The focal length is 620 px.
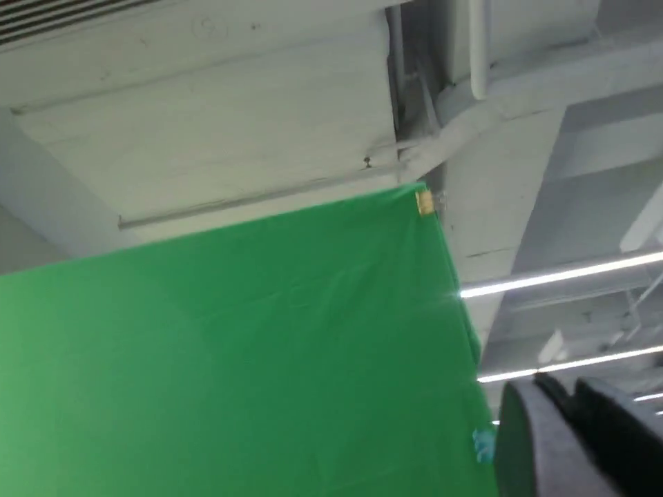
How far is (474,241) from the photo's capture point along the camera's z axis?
13.157 feet

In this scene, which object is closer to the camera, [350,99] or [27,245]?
[350,99]

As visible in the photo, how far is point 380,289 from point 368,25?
5.732 ft

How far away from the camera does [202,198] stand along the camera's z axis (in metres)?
3.262

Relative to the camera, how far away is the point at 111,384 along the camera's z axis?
76.2 cm

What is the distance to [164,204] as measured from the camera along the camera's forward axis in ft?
10.762

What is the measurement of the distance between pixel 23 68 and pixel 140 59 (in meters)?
0.412

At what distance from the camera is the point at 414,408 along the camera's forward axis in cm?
73.0

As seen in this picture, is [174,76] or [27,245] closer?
[174,76]

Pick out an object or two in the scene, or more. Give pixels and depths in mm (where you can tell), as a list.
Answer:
- pale ceiling (200, 139): 2787 mm
- slatted vent (42, 14)
- green backdrop (179, 359): 766 mm
- white pipe (476, 48): 2327 mm

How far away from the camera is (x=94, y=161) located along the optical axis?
2.846 metres

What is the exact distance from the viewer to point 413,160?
10.049 feet

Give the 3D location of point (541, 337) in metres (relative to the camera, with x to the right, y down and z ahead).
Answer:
(2.007, 0.855, 6.008)

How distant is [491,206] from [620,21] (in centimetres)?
124.2

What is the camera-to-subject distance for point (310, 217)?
803 mm

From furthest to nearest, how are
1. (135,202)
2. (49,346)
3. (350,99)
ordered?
(135,202) > (350,99) > (49,346)

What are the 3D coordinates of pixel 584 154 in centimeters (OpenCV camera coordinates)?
(141.9, -52.5, 355.9)

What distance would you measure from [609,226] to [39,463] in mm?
4461
